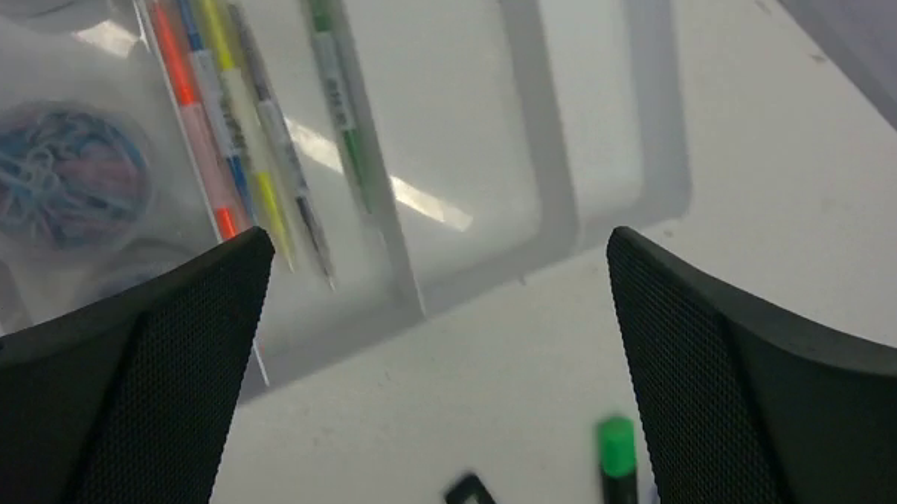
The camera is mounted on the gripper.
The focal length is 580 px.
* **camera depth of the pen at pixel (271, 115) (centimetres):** 27.5
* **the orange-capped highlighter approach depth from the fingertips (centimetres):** 9.0
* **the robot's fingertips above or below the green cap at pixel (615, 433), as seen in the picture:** above
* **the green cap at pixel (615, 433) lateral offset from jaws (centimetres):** 11.3 to the right
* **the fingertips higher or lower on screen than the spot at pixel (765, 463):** higher
